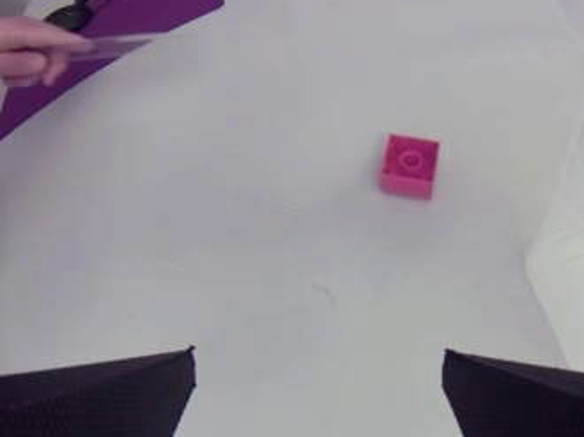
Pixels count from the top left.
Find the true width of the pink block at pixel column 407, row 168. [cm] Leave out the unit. 3.1
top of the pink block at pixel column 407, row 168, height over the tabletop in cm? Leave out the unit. 2.3
